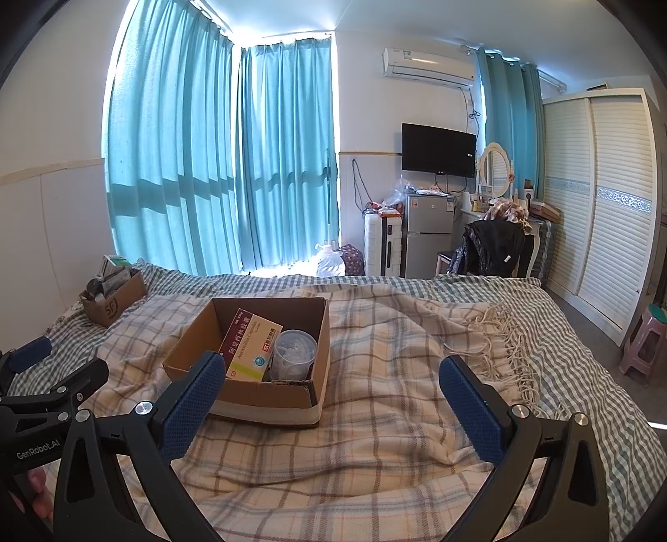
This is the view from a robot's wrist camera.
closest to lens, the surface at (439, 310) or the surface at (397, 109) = the surface at (439, 310)
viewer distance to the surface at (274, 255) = 2.5 m
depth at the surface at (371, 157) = 2.1 m
